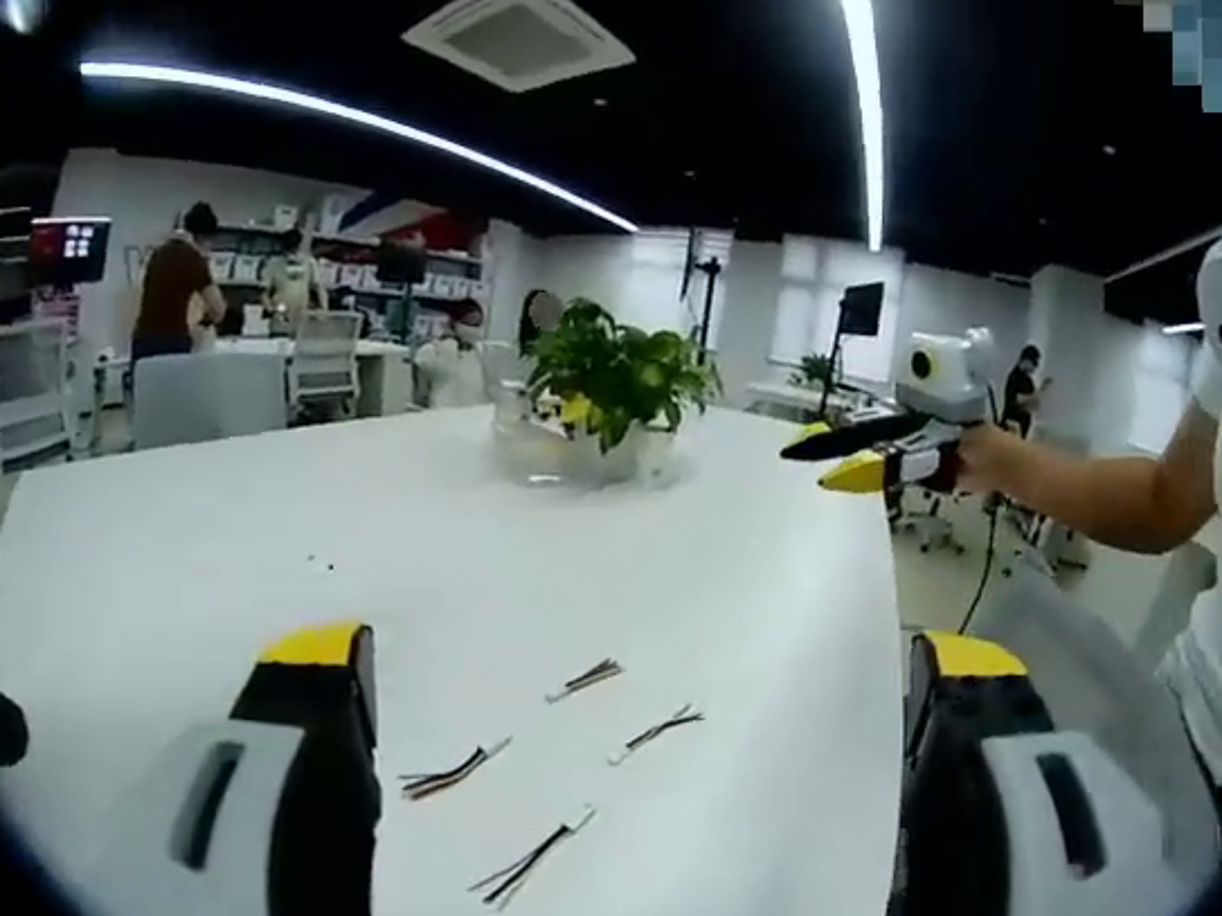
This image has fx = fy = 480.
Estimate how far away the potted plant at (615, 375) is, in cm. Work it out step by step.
Actual size ≈ 29.9 cm
Edge pixels: (561, 319), (670, 433)
Size in pixels = sqrt((670 - 561)^2 + (433 - 319)^2) = 158 px
Depth = focal length * actual size / size in pixels = 480 * 29.9 / 158 = 90.8 cm
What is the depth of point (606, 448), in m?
0.84
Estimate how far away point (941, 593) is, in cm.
224.1
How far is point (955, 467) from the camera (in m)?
0.34
